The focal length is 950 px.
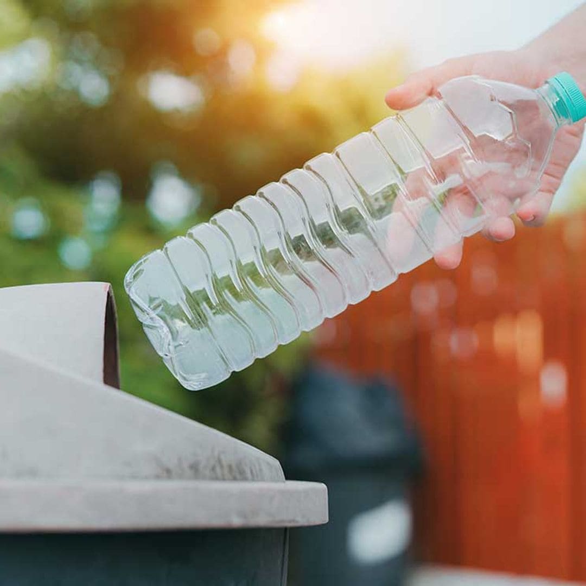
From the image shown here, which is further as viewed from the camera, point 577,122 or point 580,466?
point 580,466

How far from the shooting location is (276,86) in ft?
17.9

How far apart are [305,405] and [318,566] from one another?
854mm

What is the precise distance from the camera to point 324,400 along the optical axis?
5164 mm

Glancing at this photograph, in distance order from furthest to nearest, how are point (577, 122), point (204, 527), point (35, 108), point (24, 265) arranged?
1. point (35, 108)
2. point (24, 265)
3. point (577, 122)
4. point (204, 527)

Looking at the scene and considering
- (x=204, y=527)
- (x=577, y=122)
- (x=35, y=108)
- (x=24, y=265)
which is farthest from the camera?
(x=35, y=108)

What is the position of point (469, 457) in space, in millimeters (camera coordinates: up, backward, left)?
(-967, -5605, -1037)

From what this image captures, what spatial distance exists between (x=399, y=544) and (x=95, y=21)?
3.38 metres

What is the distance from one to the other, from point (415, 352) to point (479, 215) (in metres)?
3.96

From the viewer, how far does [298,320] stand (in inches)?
85.2

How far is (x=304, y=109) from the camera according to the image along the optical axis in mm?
5480

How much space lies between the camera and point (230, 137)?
216 inches

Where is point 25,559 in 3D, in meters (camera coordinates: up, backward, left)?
(-0.26, -0.95, 0.27)

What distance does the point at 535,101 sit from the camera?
6.57ft

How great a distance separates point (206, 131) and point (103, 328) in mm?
4407

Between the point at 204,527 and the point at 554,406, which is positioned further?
the point at 554,406

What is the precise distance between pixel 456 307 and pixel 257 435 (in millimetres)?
1453

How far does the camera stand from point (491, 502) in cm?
548

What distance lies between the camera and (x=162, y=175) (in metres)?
5.62

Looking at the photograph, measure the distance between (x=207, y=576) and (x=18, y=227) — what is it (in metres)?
3.84

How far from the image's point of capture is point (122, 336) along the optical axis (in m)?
4.93

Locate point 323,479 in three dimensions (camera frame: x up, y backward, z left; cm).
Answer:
(-96, -489, -15)

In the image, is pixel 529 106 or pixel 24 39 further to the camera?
pixel 24 39
